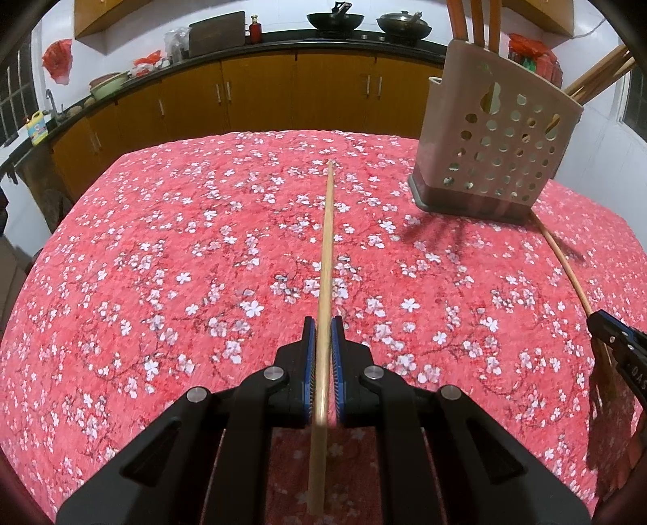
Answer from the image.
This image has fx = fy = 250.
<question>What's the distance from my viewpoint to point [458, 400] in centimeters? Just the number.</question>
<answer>6.2</answer>
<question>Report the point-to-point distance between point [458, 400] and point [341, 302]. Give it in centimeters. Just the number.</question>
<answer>8.9</answer>
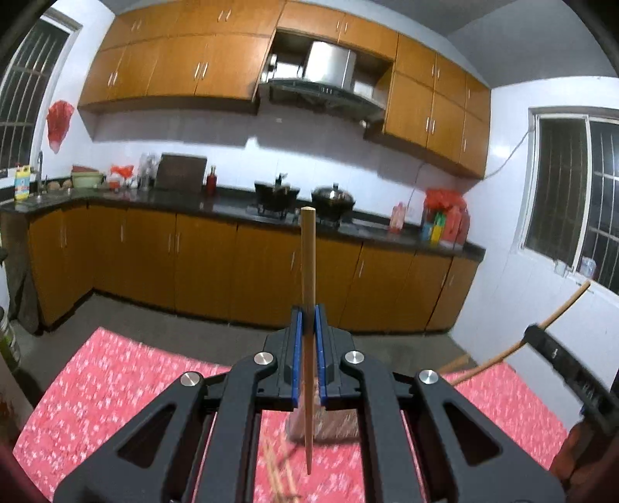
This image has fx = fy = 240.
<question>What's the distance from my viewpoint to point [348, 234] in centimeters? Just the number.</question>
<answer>143.0</answer>
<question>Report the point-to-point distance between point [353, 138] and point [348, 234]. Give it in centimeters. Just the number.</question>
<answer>91.3</answer>
